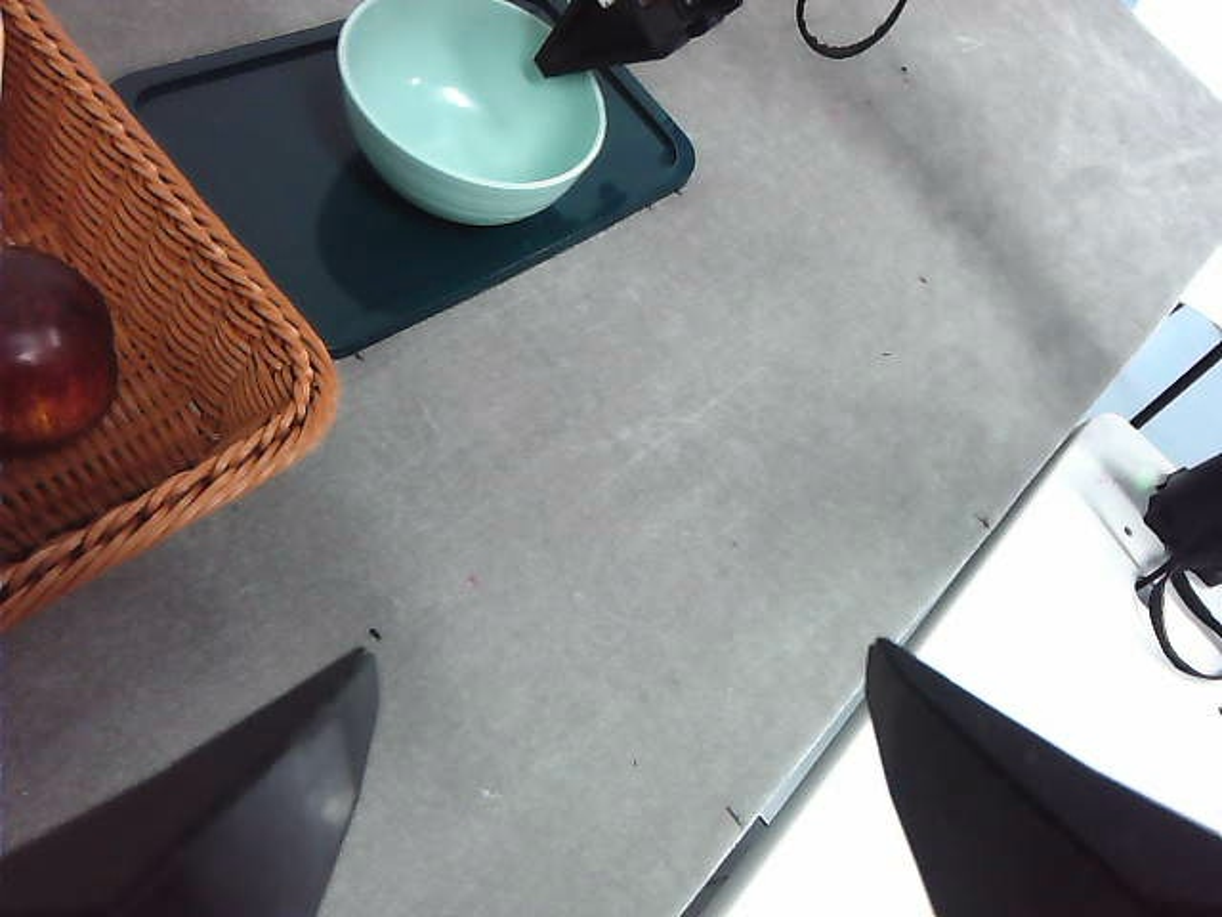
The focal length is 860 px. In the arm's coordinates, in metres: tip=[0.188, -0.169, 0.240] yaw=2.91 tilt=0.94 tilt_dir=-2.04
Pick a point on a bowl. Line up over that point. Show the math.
Bowl: at (468, 106)
Going straight down, the gripper lands at: (437, 861)
Error right in the image ~ -0.026 m, after correcting for the viewing angle (in raw pixels, the point is right of the landing spot)
Error up in the image ~ 0.354 m
Image right, in the arm's axes = (cos(yaw), sin(yaw)) = (cos(2.91), sin(2.91)) = (-0.973, 0.230)
Image up, in the arm's axes = (-sin(yaw), cos(yaw)) = (-0.230, -0.973)
Move = error right * image right + error up * image up = -0.026 * (-0.973, 0.230) + 0.354 * (-0.230, -0.973) = (-0.056, -0.350) m
Goal = tip + move = (0.188, -0.169) + (-0.056, -0.350) = (0.132, -0.519) m
Distance to move = sqrt((-0.056)**2 + (-0.350)**2) = 0.354 m
Lined up to begin with (within 0.02 m)? 0.354 >= 0.02, so no
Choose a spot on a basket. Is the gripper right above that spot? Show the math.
Basket: at (189, 365)
Going straight down, the gripper lands at: (437, 861)
Error right in the image ~ -0.114 m
Error up in the image ~ 0.163 m
Image right, in the arm's axes = (cos(yaw), sin(yaw)) = (cos(2.91), sin(2.91)) = (-0.973, 0.230)
Image up, in the arm's axes = (-sin(yaw), cos(yaw)) = (-0.230, -0.973)
Move = error right * image right + error up * image up = -0.114 * (-0.973, 0.230) + 0.163 * (-0.230, -0.973) = (0.073, -0.185) m
Goal = tip + move = (0.188, -0.169) + (0.073, -0.185) = (0.261, -0.354) m
Distance to move = sqrt(0.073**2 + (-0.185)**2) = 0.199 m
Lined up (within 0.02 m)? 0.199 >= 0.02, so no
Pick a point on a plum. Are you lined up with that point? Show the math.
Plum: at (48, 348)
Going straight down, the gripper lands at: (437, 861)
Error right in the image ~ -0.143 m
Error up in the image ~ 0.133 m
Image right, in the arm's axes = (cos(yaw), sin(yaw)) = (cos(2.91), sin(2.91)) = (-0.973, 0.230)
Image up, in the arm's axes = (-sin(yaw), cos(yaw)) = (-0.230, -0.973)
Move = error right * image right + error up * image up = -0.143 * (-0.973, 0.230) + 0.133 * (-0.230, -0.973) = (0.109, -0.162) m
Goal = tip + move = (0.188, -0.169) + (0.109, -0.162) = (0.297, -0.331) m
Distance to move = sqrt(0.109**2 + (-0.162)**2) = 0.195 m
Lined up (within 0.02 m)? 0.195 >= 0.02, so no
